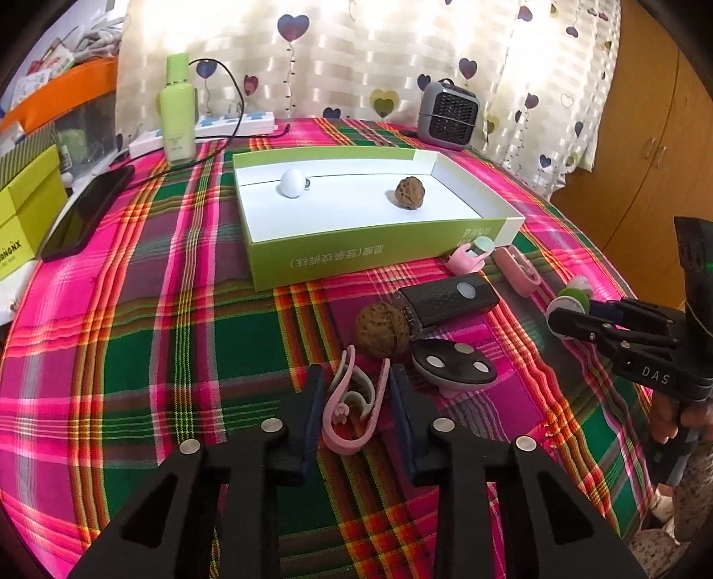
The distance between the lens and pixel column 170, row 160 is 26 centimetres.
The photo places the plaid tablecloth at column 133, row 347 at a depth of 12 centimetres.
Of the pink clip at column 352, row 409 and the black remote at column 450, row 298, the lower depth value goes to the pink clip.
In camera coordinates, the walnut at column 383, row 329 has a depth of 13 centimetres.
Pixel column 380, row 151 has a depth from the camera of 27 centimetres.
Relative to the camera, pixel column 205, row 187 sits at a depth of 23 centimetres.
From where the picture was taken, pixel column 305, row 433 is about 7 centimetres away.
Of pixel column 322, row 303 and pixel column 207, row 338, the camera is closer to pixel column 207, row 338.
